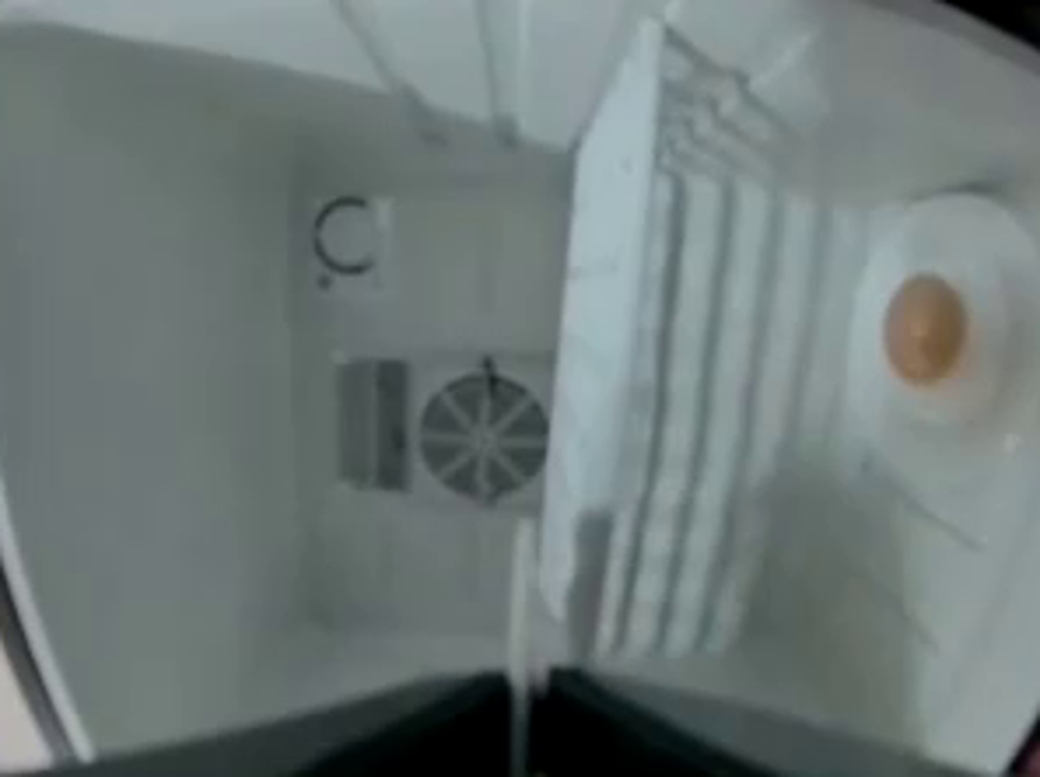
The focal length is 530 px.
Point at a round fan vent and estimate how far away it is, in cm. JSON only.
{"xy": [484, 432], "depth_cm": 32.7}
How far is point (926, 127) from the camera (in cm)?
15.9
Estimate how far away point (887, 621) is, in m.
0.270
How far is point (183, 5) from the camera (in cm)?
11.2
